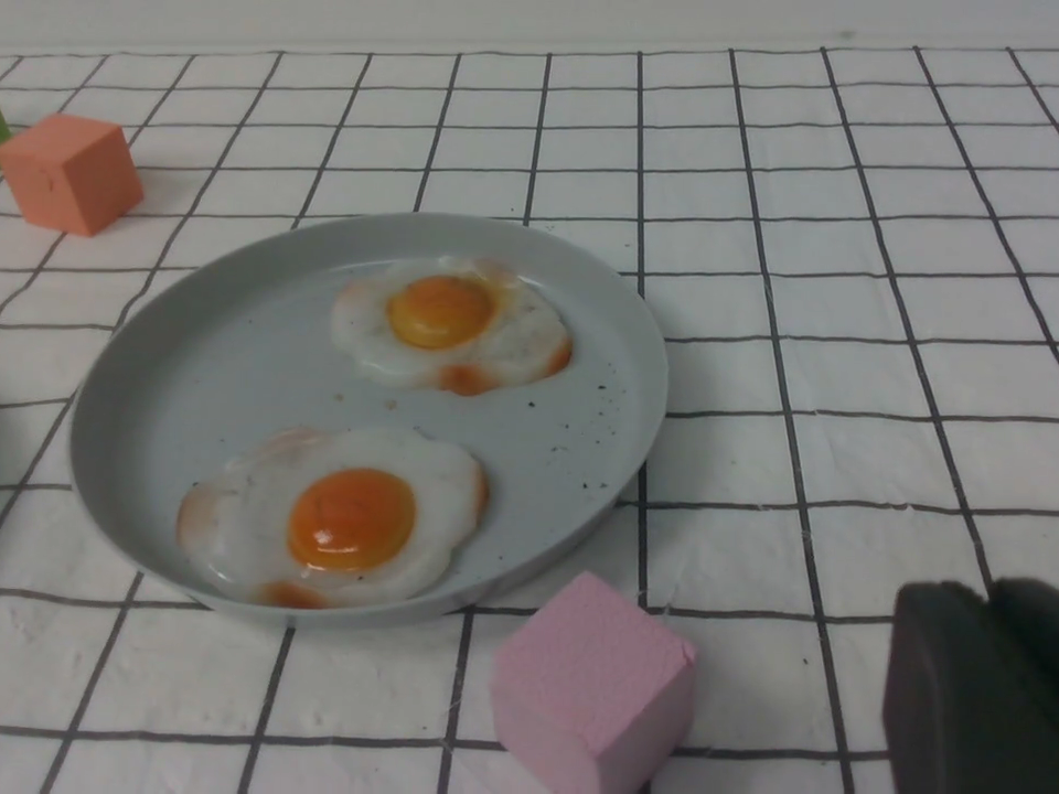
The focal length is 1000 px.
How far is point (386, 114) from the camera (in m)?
0.492
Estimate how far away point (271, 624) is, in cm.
26.4
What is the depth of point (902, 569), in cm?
28.1
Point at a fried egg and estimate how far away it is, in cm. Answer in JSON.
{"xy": [330, 519], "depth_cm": 28.5}
